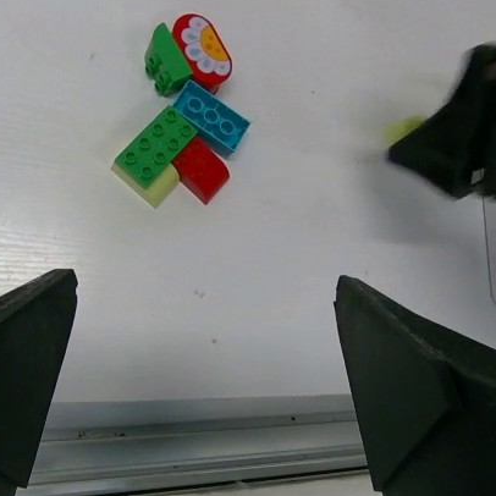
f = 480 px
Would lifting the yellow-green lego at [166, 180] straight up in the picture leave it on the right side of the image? no
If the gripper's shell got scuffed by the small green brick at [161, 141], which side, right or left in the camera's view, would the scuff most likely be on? left
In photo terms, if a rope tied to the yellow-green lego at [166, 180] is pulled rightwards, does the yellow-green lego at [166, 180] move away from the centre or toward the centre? toward the centre
